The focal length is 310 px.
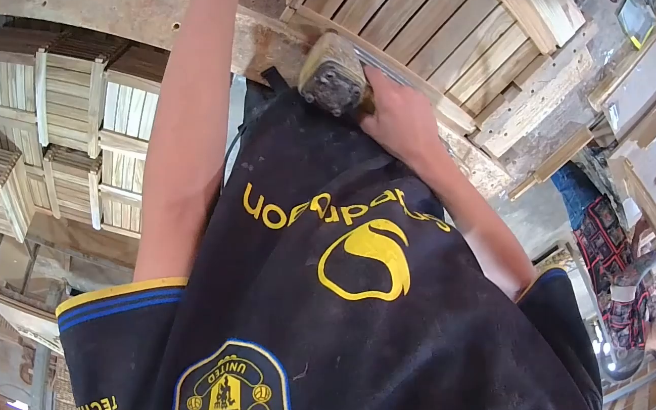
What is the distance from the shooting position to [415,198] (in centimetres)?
36.1

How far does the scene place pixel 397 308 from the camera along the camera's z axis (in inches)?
6.70

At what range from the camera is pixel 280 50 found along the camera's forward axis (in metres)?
0.414

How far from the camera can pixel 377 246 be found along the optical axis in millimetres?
204

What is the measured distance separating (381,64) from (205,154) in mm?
311

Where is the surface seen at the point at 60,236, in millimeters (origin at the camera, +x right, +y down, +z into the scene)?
(-2003, 192, 1667)

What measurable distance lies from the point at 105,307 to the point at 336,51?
314 mm

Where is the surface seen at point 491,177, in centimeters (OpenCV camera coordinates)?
(40.3, -7.2, 69.3)

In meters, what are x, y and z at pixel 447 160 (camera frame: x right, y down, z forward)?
(0.143, -0.054, 0.352)

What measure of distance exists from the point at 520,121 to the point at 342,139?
46.6 cm

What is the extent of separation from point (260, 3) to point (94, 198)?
1.213m

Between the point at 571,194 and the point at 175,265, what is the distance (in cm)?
146.3

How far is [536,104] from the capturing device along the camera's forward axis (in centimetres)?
53.7

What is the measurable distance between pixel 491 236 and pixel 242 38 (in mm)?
436

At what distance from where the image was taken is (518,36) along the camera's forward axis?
1.392 feet

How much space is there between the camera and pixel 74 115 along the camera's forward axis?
0.784 m

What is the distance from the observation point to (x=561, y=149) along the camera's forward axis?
66.9 centimetres

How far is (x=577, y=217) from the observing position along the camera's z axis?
40.70 inches
